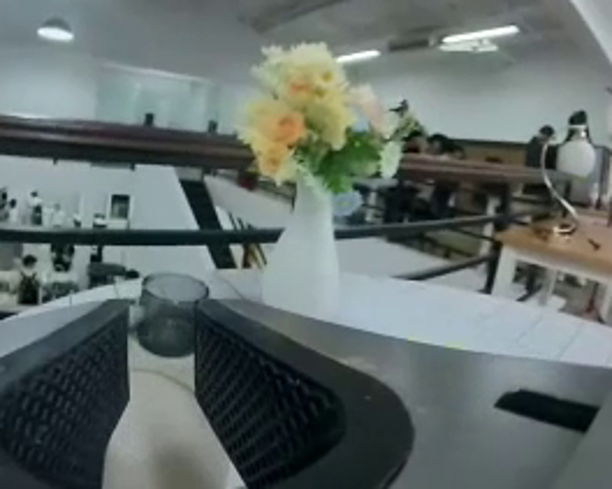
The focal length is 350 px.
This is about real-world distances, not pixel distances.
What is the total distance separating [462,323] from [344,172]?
355 mm

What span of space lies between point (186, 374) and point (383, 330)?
346mm

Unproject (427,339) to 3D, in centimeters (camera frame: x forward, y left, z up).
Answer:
(53.6, -17.1, -13.4)

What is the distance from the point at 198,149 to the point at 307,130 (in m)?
0.392

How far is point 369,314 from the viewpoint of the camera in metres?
0.588

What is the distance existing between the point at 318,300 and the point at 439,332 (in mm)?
203

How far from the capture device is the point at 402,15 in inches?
192.85

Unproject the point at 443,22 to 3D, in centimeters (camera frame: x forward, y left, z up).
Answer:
(503.9, -241.0, 320.3)

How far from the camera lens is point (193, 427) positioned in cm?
20.9

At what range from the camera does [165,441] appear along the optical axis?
0.192 metres

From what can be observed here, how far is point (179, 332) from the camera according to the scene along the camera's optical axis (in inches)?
9.93

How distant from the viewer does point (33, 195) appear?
14.431 feet

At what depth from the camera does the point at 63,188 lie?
4681 mm

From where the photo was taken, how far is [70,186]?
4743mm
